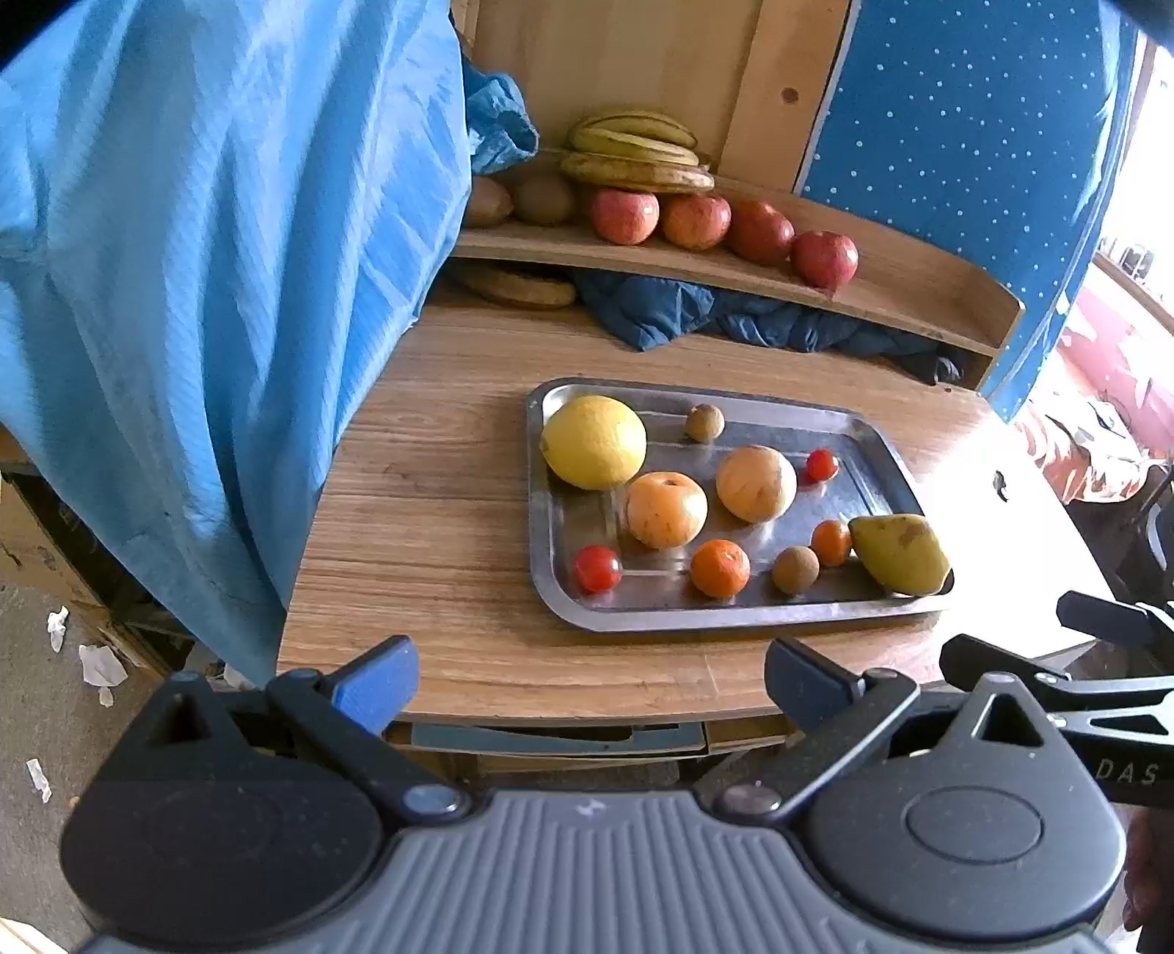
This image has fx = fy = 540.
**quick one: x, y, z of the big round yellow citrus from the camera in millimeters? axes x right, y down, z forward.**
(1, -36, 304)

